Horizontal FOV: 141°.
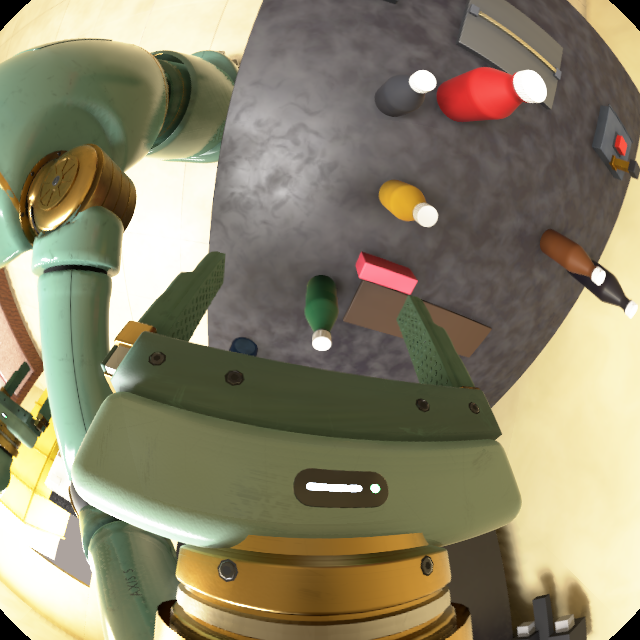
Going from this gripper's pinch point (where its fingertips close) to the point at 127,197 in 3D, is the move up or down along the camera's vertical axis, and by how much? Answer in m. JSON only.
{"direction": "up", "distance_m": 0.112}

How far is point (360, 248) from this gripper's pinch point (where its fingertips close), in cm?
31.2

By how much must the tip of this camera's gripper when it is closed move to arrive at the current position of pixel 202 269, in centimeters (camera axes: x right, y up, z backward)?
(-5.6, 0.6, 3.4)

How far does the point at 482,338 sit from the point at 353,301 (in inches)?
13.78

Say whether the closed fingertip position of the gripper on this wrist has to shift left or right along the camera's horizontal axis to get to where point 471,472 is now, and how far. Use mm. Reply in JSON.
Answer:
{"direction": "right", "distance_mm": 39}

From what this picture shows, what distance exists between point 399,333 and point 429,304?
91mm

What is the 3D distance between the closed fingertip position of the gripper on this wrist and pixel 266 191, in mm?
303

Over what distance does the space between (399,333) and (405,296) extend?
9.3 centimetres

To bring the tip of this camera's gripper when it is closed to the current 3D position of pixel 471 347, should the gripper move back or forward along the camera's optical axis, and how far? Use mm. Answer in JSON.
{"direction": "forward", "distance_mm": 417}

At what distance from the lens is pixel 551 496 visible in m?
0.634

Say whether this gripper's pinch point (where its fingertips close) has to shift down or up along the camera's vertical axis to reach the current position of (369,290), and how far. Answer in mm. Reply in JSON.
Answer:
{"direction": "up", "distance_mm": 36}

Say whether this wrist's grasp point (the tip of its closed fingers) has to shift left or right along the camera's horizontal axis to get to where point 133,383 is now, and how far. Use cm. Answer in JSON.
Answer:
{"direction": "left", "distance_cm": 4.1}

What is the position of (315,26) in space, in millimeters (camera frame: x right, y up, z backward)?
(-7, 436, -206)

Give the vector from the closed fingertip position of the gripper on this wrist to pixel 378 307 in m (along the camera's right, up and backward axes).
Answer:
(0.116, 0.005, -0.348)

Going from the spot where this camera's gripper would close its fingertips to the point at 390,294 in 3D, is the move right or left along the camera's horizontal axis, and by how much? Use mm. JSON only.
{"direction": "right", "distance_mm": 136}

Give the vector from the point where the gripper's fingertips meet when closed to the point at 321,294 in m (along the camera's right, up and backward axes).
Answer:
(0.004, 0.021, -0.255)

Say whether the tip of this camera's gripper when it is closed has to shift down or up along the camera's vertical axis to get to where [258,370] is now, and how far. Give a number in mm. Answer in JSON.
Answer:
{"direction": "down", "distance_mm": 32}

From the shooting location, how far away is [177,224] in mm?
1105

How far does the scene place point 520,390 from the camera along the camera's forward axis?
105.7cm

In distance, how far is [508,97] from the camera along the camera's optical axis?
156 millimetres
